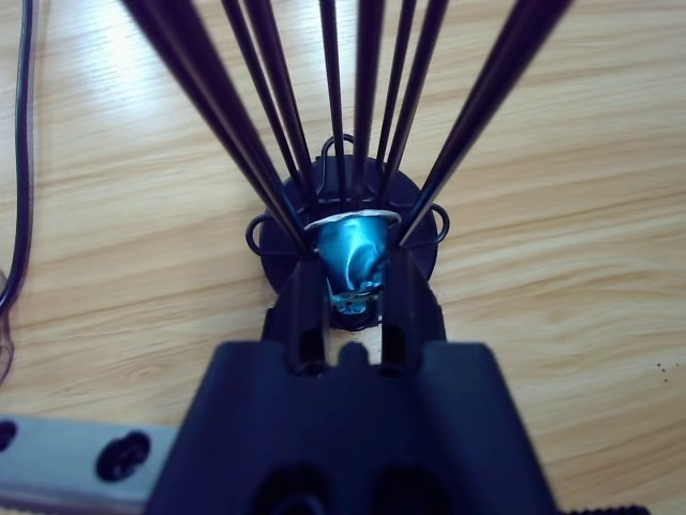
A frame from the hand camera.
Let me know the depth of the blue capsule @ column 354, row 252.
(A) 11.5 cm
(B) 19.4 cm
(A) 11.5 cm
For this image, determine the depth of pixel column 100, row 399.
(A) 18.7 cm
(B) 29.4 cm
(A) 18.7 cm
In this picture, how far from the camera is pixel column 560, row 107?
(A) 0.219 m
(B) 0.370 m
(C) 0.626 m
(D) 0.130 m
(A) 0.219 m
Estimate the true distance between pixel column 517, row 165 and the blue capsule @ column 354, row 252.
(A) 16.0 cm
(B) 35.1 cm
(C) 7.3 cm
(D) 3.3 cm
(A) 16.0 cm
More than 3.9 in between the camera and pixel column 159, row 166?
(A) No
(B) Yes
(B) Yes
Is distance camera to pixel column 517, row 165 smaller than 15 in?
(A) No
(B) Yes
(B) Yes
